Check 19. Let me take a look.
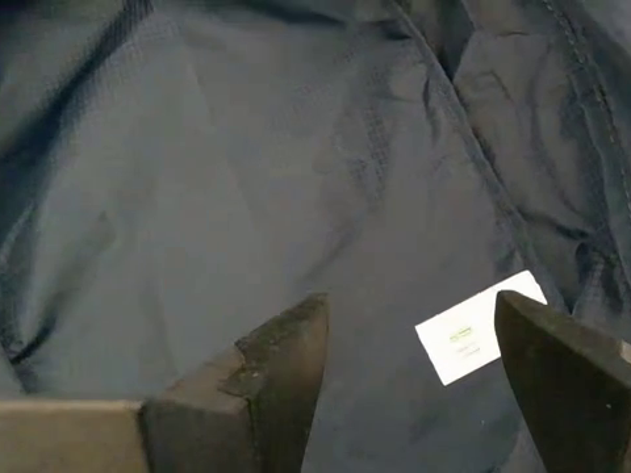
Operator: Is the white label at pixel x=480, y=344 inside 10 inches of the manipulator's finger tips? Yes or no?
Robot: Yes.
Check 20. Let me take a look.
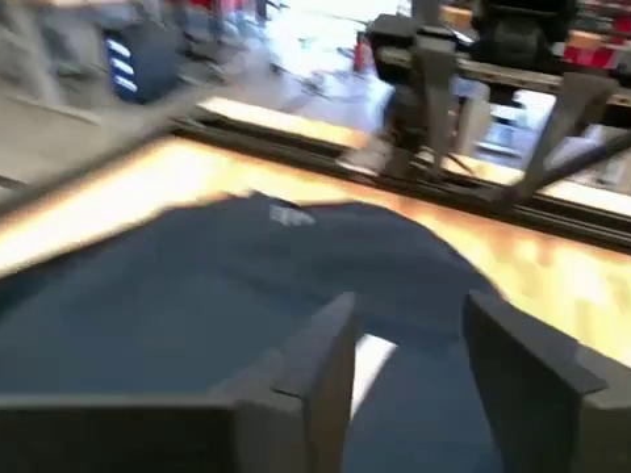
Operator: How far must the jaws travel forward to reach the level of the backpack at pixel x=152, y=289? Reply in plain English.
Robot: For the fingertips to be even with the backpack at pixel x=152, y=289, the arm must advance 5.5 inches.
